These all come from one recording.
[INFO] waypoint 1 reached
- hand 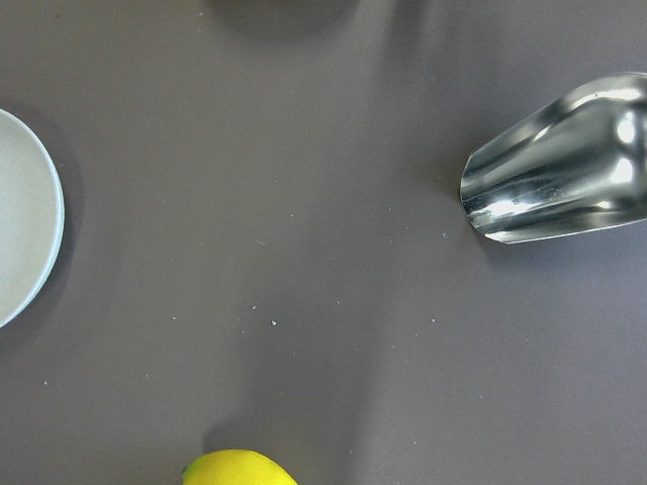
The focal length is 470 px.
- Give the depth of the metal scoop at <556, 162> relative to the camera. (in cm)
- ~30.7 centimeters.
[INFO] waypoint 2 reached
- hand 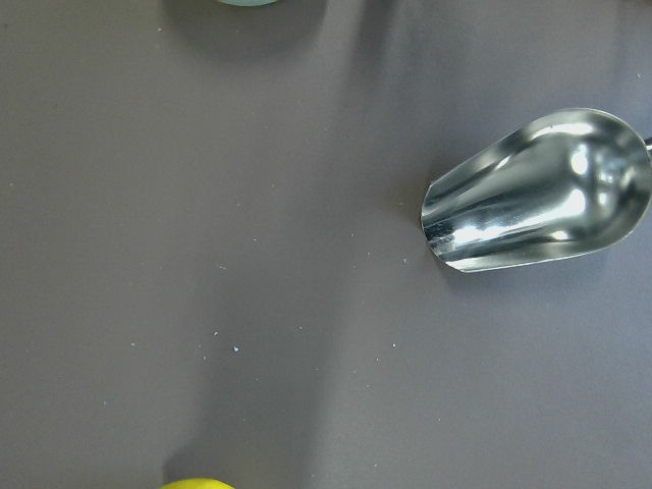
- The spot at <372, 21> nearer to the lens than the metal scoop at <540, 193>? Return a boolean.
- False
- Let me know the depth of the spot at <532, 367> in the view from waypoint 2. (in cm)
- ~33.7 centimeters.
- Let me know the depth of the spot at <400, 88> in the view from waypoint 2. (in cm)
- ~36.1 centimeters.
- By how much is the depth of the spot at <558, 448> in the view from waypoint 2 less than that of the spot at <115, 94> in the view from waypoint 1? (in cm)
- 6.3 centimeters.
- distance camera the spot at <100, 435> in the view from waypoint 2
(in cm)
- ~35.5 centimeters.
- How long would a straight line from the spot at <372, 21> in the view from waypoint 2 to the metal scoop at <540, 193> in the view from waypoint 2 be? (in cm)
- ~18.3 centimeters.
